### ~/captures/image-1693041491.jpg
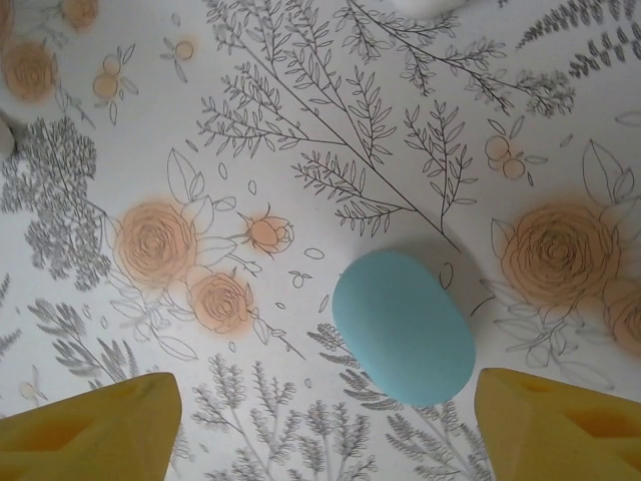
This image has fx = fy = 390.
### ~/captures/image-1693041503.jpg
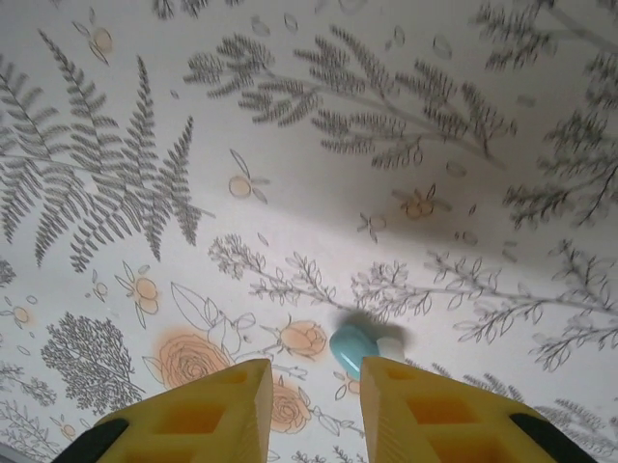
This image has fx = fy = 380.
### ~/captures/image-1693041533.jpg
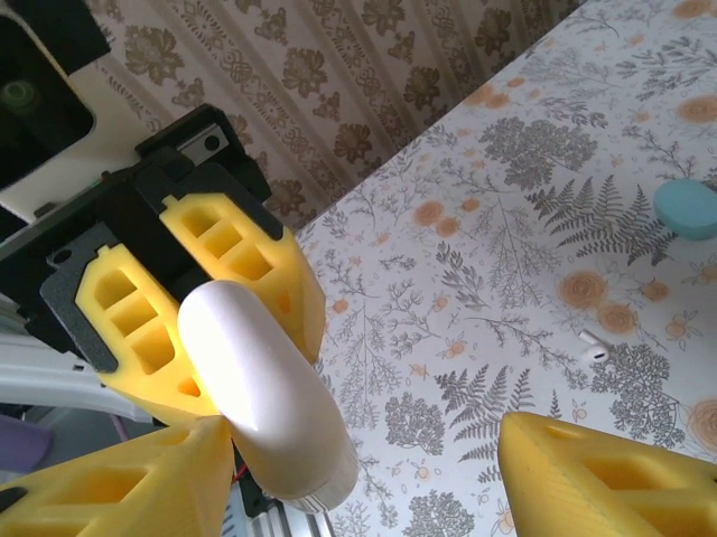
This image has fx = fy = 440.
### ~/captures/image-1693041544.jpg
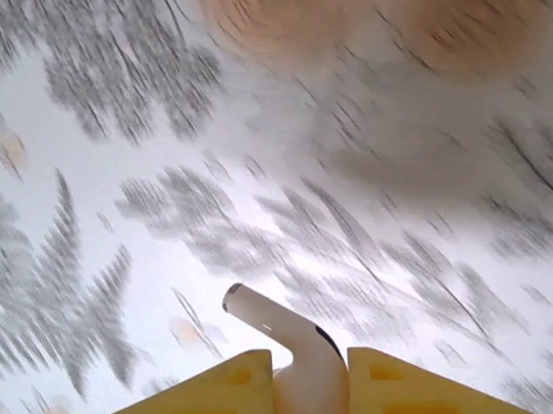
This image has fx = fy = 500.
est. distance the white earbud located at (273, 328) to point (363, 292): 4.1 centimeters
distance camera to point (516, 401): 13.3 centimeters
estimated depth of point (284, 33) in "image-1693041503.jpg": 12.1 centimeters
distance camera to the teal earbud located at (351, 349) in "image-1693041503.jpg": 13.8 centimeters
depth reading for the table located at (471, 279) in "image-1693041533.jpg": 47.7 centimeters
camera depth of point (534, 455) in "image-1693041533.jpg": 7.6 centimeters
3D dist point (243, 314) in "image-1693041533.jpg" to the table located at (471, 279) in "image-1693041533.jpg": 40.1 centimeters
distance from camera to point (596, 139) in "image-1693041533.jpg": 49.5 centimeters
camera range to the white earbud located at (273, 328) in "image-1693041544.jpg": 9.9 centimeters
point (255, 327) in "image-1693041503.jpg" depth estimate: 15.8 centimeters
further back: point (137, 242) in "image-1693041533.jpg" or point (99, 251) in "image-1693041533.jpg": point (137, 242) in "image-1693041533.jpg"
